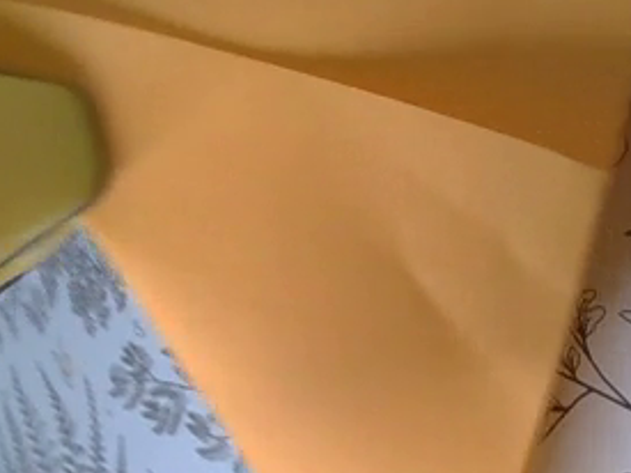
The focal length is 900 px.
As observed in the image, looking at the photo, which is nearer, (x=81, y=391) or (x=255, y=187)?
(x=255, y=187)

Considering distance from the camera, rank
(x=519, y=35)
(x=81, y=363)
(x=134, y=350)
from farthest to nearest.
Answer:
(x=81, y=363) > (x=134, y=350) > (x=519, y=35)

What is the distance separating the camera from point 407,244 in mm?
116

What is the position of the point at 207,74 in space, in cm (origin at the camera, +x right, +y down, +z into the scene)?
(-1.4, -2.1, 12.1)

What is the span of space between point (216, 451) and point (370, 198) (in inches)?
5.45

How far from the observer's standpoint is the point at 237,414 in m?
0.130

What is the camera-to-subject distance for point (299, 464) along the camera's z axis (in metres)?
0.128

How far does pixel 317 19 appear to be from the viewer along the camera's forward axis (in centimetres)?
11.9

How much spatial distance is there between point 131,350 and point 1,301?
0.382 feet

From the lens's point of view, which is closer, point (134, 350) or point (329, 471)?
point (329, 471)

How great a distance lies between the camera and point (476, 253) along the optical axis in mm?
114

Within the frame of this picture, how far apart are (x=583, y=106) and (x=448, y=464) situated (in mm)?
51

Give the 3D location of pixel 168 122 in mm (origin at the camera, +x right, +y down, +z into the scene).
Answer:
(-19, -15, 124)

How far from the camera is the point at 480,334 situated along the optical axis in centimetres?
11.6

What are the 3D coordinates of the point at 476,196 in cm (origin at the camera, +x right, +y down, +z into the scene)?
(2.1, -0.5, 11.3)

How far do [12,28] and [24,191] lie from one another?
23mm

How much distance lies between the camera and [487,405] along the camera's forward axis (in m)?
0.117

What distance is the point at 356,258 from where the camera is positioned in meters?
0.118

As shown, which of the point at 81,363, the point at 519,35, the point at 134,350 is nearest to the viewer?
the point at 519,35

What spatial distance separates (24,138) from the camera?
0.121 metres

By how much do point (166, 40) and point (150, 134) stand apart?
0.013 meters

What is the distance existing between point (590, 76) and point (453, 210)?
2.5 centimetres
